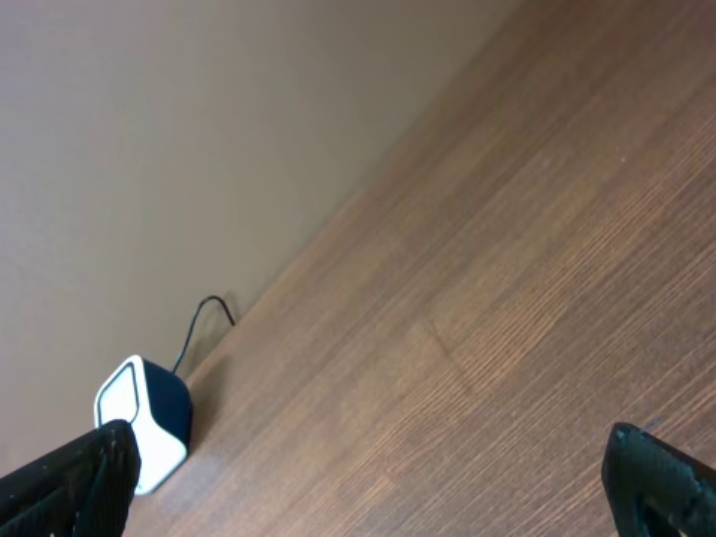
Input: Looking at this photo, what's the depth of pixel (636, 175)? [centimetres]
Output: Depth: 29.1 cm.
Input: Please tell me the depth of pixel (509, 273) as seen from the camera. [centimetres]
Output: About 32.1 cm from the camera.
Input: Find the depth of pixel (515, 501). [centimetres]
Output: The depth is 22.6 cm.
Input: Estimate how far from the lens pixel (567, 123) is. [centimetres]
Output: Close to 37.3 cm.
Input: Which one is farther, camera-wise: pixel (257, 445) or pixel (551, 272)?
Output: That's pixel (257, 445).
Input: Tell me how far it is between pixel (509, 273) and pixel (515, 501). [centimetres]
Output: About 14.5 cm, straight-line.
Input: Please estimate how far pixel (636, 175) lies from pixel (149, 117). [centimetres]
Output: 48.6 cm
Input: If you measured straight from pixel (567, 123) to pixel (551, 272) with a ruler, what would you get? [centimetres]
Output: Looks like 14.8 cm.
